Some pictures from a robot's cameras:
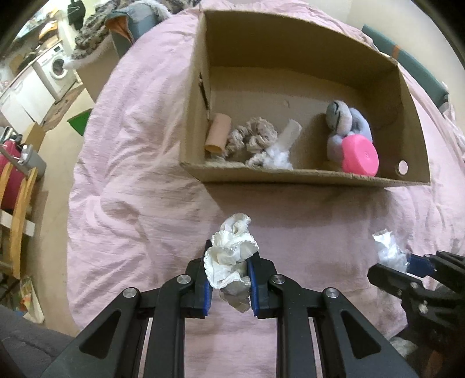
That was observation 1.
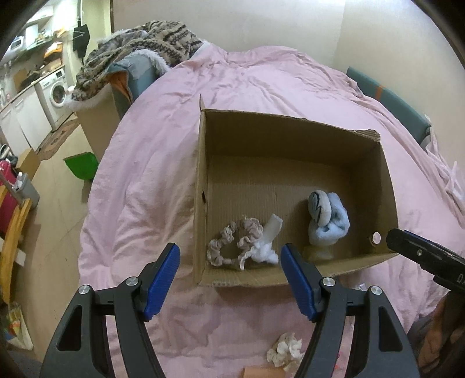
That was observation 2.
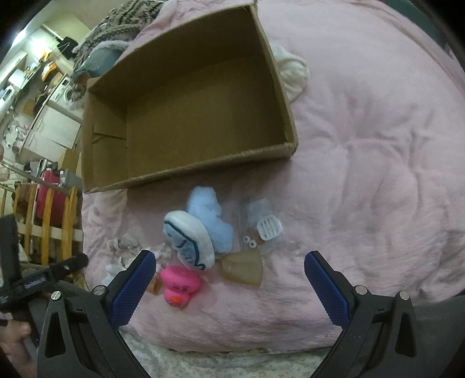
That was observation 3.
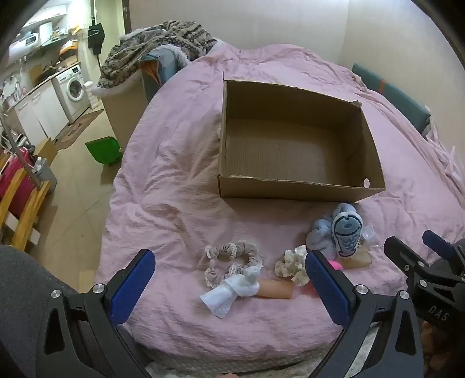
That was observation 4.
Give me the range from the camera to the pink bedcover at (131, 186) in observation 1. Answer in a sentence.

The depth is 18.4 centimeters.

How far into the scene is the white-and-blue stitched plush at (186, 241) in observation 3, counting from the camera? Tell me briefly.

Somewhere near 14.1 centimeters.

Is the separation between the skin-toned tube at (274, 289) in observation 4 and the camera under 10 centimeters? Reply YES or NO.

NO.

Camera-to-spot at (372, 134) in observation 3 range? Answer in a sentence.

The spot at (372, 134) in observation 3 sits about 17.0 centimeters away.

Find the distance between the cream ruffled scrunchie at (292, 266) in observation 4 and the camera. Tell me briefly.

Roughly 20.2 centimeters from the viewpoint.

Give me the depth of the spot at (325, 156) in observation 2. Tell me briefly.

27.0 centimeters, roughly.

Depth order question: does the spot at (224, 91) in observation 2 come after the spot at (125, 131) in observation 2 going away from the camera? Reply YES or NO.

YES.

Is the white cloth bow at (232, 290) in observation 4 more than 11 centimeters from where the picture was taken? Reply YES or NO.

YES.

